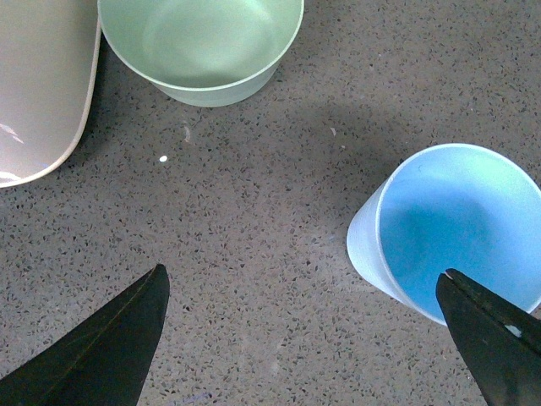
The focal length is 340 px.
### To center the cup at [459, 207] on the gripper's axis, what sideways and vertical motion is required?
right by 0.092m, down by 0.020m

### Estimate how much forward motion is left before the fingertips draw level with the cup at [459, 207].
~0.078m

